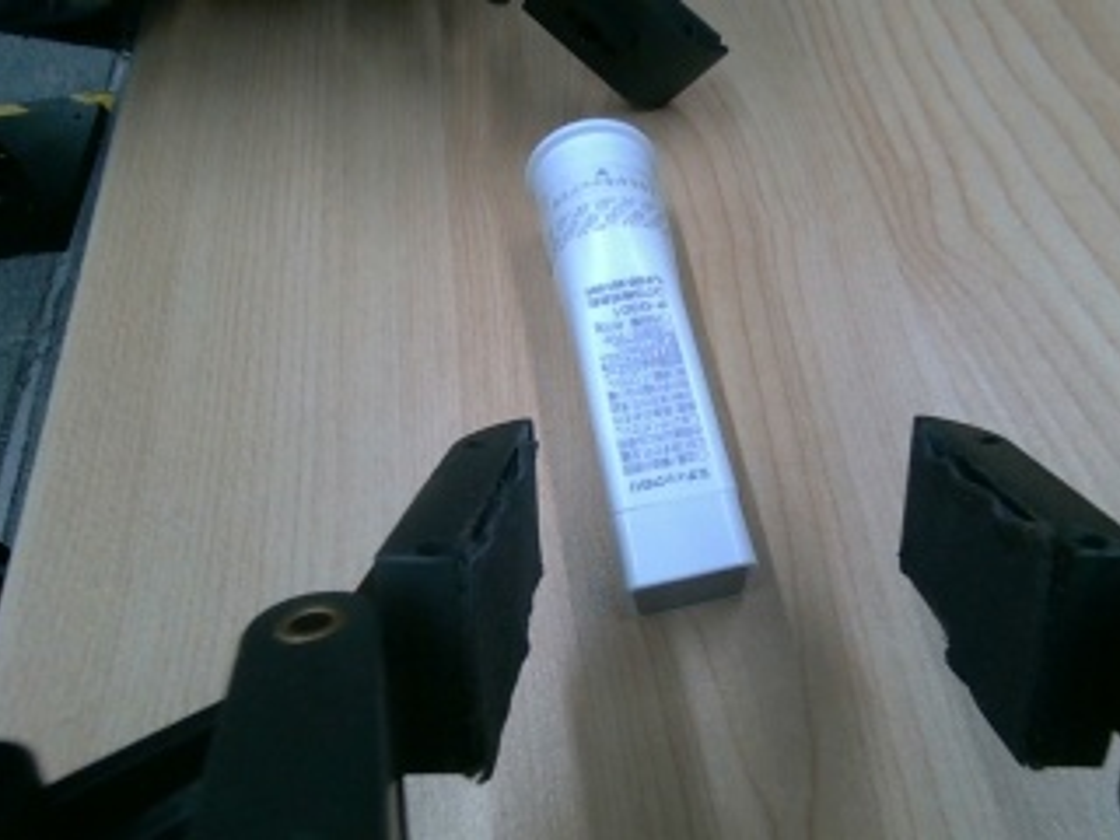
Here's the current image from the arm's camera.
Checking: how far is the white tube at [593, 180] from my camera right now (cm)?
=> 13.6 cm
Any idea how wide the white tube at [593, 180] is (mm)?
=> 18 mm
